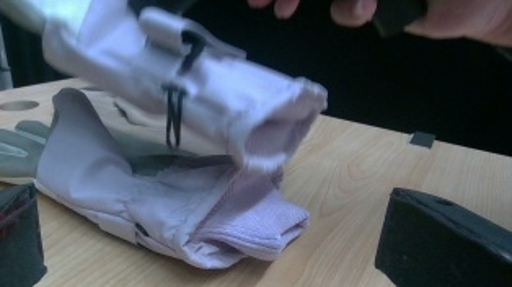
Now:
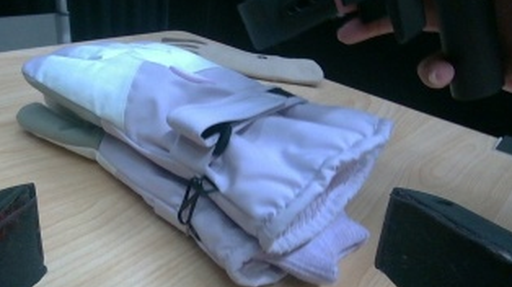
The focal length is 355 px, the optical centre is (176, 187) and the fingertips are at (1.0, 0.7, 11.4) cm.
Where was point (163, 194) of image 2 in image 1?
[107, 206]
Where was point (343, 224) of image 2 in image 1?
[283, 206]
